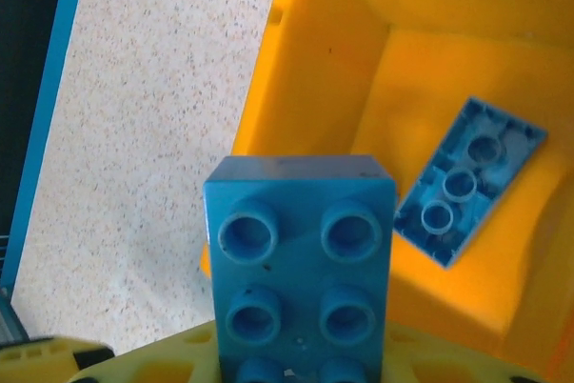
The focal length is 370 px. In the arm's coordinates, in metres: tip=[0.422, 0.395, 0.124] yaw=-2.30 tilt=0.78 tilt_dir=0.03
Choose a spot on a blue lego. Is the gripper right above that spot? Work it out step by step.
Blue lego: at (299, 226)
Spot straight below the gripper: (423, 283)
Offset right in the image: about 0.019 m (as if seen from straight overhead; perspective puts the point's pixel left of the landing spot)
Offset up in the image: about 0.027 m
Image right, in the arm's axes = (cos(yaw), sin(yaw)) = (cos(-2.30), sin(-2.30)) = (-0.666, -0.746)
Image up, in the arm's axes = (-sin(yaw), cos(yaw)) = (0.746, -0.666)
Move = offset right * image right + offset up * image up = 0.019 * (-0.666, -0.746) + 0.027 * (0.746, -0.666) = (0.007, -0.032) m
Goal = tip + move = (0.422, 0.395) + (0.007, -0.032) = (0.429, 0.363) m
Length of the move = sqrt(0.007^2 + (-0.032)^2) = 0.033 m
Lined up (within 0.02 m)? 0.033 >= 0.02, so no
